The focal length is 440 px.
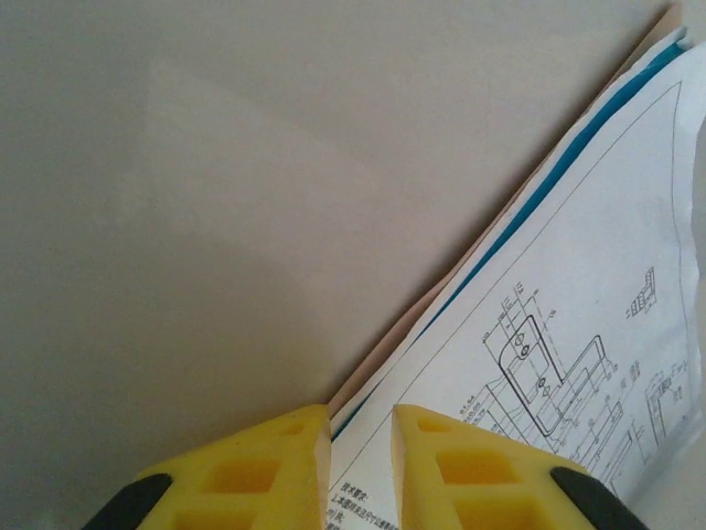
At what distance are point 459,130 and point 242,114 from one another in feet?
0.16

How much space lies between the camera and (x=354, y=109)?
0.08 m

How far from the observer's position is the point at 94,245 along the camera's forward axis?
0.201 ft

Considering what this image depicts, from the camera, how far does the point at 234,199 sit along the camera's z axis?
0.232 feet

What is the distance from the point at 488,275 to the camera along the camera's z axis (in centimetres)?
11.5

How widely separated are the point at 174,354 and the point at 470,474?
54mm

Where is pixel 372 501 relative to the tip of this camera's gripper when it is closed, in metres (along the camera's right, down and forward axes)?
(0.003, 0.028, 0.020)

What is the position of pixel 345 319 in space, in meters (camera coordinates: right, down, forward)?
(-0.002, 0.012, 0.092)

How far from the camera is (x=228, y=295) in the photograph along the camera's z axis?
0.07 meters

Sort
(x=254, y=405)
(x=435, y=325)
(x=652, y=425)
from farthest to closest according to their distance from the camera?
1. (x=652, y=425)
2. (x=435, y=325)
3. (x=254, y=405)

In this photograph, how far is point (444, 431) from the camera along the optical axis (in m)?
0.08

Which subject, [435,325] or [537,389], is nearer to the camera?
[435,325]

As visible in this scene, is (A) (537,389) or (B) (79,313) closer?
(B) (79,313)

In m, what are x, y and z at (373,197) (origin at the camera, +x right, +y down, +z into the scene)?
(0.004, -0.013, 0.087)

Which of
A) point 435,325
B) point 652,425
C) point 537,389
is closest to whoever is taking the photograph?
point 435,325

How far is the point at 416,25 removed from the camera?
0.265 feet

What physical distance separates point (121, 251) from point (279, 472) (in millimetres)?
41

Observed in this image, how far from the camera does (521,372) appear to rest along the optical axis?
0.457 feet

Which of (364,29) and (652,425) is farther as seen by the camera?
(652,425)

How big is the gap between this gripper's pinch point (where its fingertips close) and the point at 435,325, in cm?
3.1

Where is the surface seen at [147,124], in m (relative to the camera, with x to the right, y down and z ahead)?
(-0.029, -0.020, 0.061)

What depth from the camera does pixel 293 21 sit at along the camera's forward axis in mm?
68

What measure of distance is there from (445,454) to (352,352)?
32 mm

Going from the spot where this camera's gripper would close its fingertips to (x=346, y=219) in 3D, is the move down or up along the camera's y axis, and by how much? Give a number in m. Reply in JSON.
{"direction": "up", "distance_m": 0.044}

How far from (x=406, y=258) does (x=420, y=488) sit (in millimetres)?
49

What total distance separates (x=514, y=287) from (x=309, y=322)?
0.07 meters

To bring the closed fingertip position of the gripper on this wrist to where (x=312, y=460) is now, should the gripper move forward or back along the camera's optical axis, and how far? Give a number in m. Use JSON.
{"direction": "back", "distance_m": 0.025}
